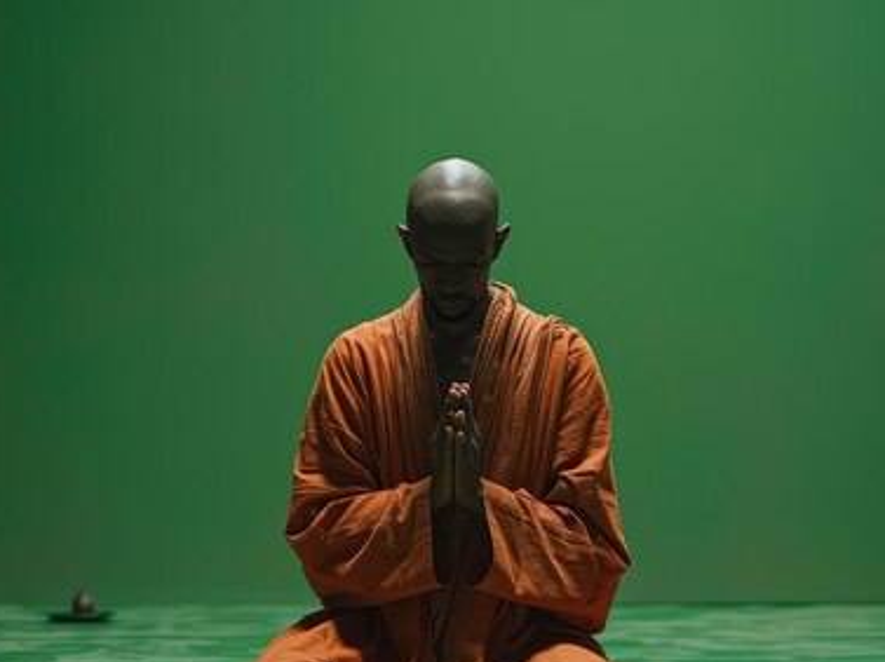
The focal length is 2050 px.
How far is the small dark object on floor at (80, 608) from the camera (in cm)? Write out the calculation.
Edge pixels: (47, 615), (112, 615)
Real span ≈ 23.4 cm
Span in the image = 112 - 47 = 65 px
Depth = focal length × real span / span in the image = 2050 × 23.4 / 65 = 738.0 cm
